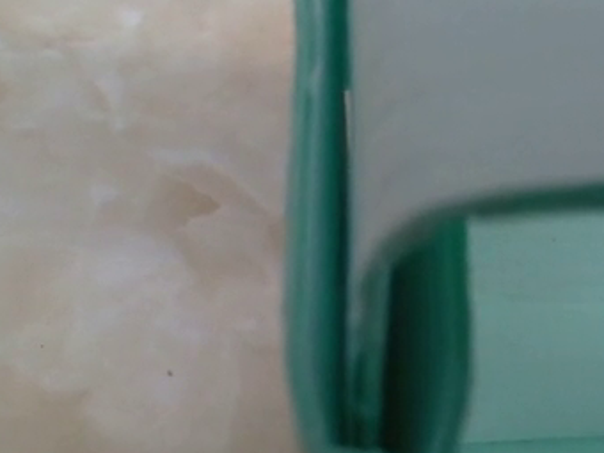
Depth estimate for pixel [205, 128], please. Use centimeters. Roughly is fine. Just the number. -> 16
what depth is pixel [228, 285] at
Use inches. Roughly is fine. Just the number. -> 6
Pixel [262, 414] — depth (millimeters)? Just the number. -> 128
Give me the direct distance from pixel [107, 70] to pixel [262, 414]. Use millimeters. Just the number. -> 90
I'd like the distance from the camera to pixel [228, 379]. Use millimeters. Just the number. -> 131
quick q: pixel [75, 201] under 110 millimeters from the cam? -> no
